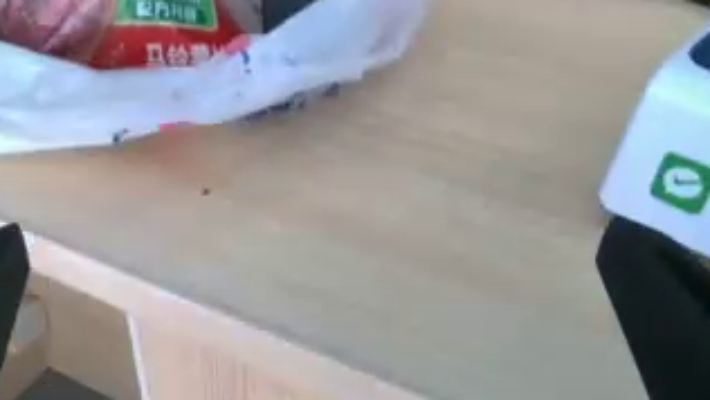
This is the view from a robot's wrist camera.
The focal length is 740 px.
the spot at (338,50) depth value ... 29.1cm
estimated depth of the spot at (111,396) ... 132.7cm
camera-to-spot at (450,239) distance ... 27.0cm
camera proximity the spot at (106,64) vs the spot at (490,374) ... the spot at (490,374)
viewer distance to the spot at (596,189) ... 30.2cm
the spot at (601,21) depth (from camera) ... 43.6cm
true distance the spot at (601,21) to the spot at (490,374) ... 28.0cm
